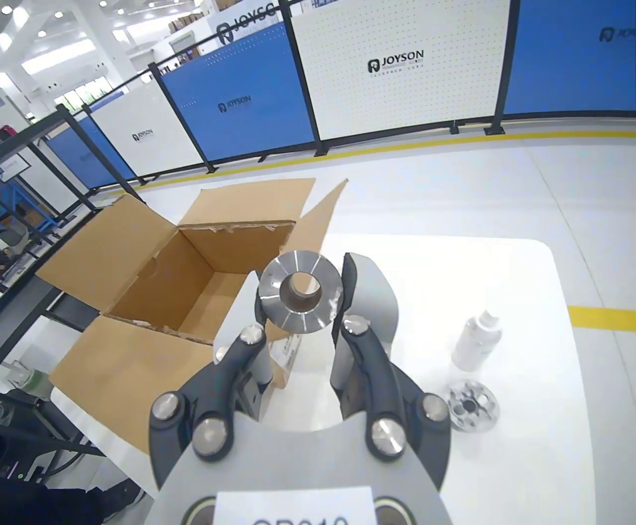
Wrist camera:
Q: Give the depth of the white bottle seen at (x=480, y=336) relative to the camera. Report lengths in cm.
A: 26.7
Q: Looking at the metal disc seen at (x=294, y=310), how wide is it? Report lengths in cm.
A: 3.6
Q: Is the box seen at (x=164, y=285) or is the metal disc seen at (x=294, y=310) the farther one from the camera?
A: box
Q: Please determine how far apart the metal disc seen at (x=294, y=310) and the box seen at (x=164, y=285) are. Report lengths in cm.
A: 49.8
